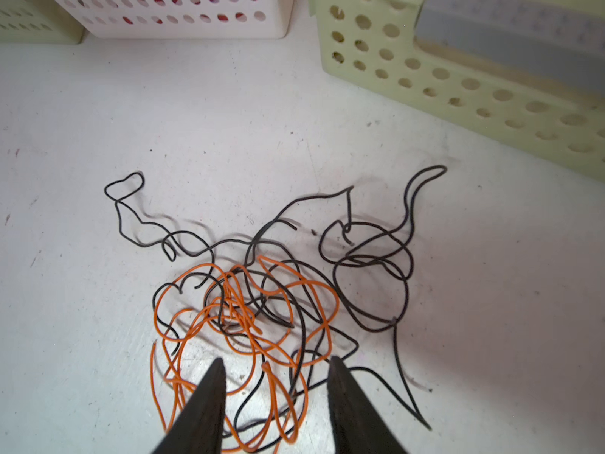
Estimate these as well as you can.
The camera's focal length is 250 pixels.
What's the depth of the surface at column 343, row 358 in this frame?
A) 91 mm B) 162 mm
B

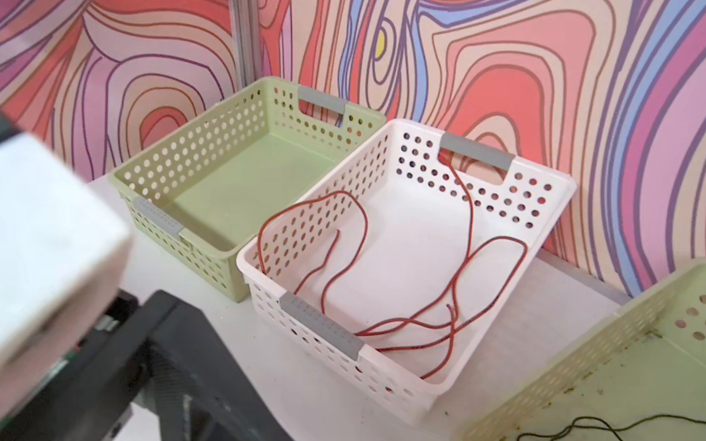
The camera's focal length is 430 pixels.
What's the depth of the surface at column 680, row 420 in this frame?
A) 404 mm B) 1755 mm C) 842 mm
A

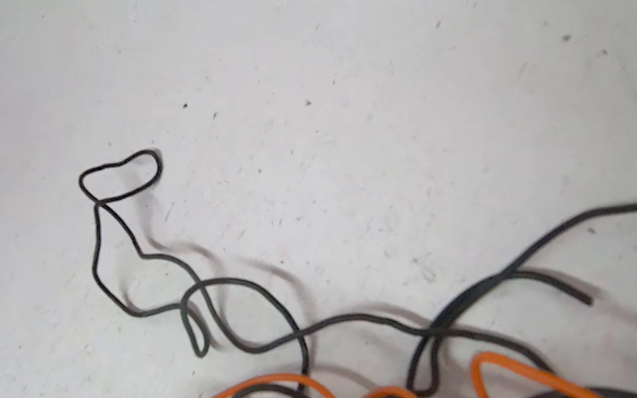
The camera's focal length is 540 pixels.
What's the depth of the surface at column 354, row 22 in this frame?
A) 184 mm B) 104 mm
A

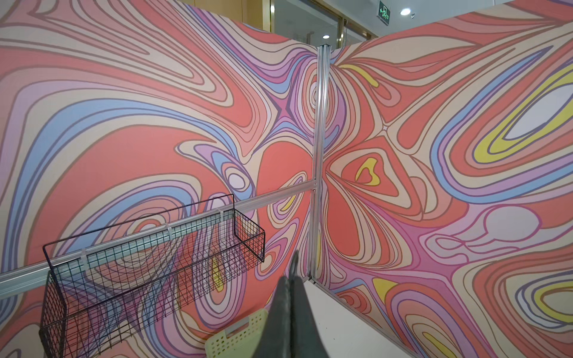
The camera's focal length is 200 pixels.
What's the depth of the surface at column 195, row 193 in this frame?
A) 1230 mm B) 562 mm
B

